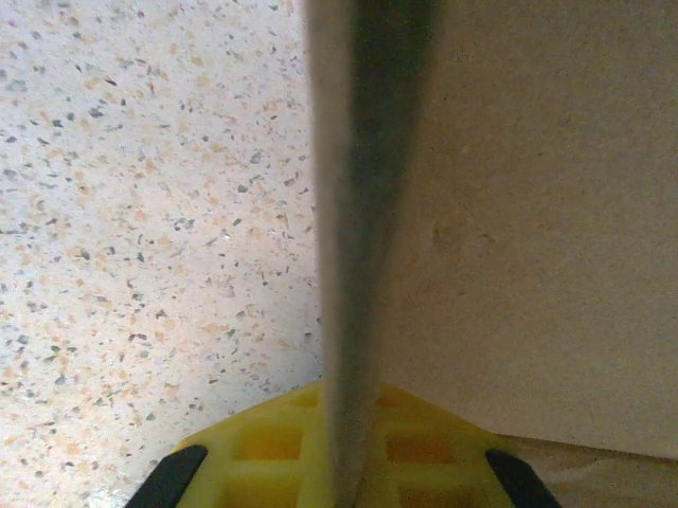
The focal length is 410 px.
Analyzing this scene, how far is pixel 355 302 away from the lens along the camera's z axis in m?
0.142

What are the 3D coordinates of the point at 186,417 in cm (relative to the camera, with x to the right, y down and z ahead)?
(-5.0, 5.5, 13.6)

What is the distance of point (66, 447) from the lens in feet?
0.428

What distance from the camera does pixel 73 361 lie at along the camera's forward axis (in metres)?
0.131

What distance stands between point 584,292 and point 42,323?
0.184 metres

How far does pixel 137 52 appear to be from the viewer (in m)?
0.137

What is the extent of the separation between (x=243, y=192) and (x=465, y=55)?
8.6 cm

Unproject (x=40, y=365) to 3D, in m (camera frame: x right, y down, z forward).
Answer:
(-0.095, 0.036, 0.130)

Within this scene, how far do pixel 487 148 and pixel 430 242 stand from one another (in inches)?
1.45

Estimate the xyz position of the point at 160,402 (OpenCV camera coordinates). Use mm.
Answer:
(-59, 49, 135)

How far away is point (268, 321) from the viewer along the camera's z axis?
14.1 cm

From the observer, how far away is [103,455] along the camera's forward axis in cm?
13.2

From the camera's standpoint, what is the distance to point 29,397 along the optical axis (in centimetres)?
12.9

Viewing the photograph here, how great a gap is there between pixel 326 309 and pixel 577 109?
107mm

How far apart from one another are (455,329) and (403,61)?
0.305ft

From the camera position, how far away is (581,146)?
13.8cm

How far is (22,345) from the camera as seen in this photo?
0.129m

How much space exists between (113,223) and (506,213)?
0.132 meters
